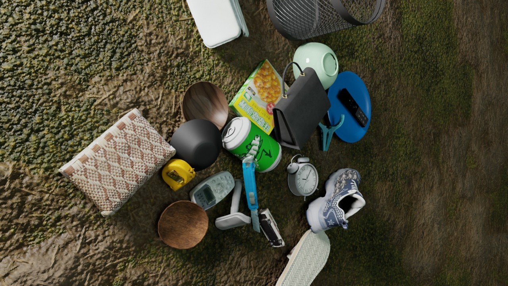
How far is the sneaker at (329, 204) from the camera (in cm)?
104.3
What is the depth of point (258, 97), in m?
0.920
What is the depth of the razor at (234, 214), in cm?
85.3
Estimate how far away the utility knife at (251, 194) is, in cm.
87.4
